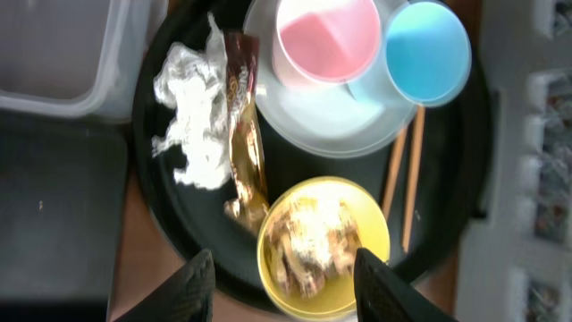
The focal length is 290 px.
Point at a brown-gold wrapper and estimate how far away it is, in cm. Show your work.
Position in the image: (247, 208)
Edge pixels: (246, 228), (247, 36)
Size in the image = √((247 - 246)² + (228 - 36)²) = 192 px
True size ≈ 16.5 cm
Depth = focal length × true size / size in the image = 290 × 16.5 / 192 = 24.9 cm
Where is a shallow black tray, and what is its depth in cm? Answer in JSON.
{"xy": [197, 227], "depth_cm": 27.0}
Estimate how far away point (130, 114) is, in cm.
24.5
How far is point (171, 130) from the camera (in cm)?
24.1
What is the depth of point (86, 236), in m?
0.245
